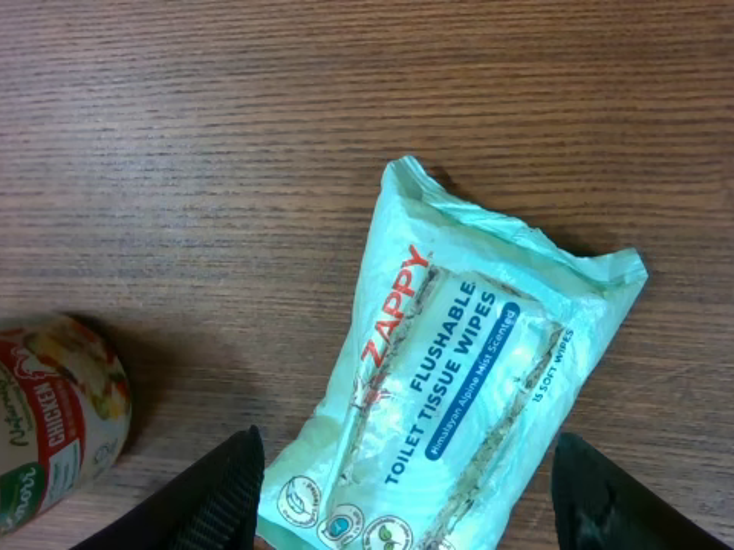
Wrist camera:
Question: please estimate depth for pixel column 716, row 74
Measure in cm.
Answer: 14

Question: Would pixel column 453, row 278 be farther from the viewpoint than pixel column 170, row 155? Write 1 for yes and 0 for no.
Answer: 0

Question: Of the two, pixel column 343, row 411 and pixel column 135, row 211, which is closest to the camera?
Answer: pixel column 343, row 411

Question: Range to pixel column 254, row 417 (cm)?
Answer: 18

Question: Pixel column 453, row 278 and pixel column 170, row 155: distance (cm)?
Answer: 11

